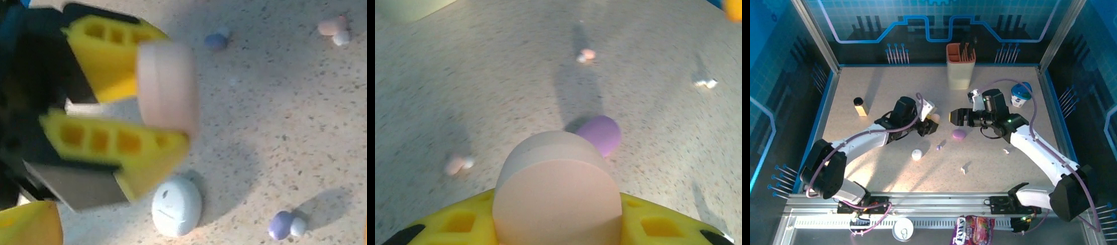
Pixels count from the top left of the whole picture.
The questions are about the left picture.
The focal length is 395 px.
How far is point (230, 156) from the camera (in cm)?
33.5
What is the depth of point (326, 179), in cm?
28.1
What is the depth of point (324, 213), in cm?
27.5
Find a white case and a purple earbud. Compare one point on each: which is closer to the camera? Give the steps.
White case: pixel (176, 207), depth ≈ 32.7 cm
Purple earbud: pixel (286, 224), depth ≈ 27.7 cm
Compare the depths: 27.7 < 32.7
Closer: purple earbud
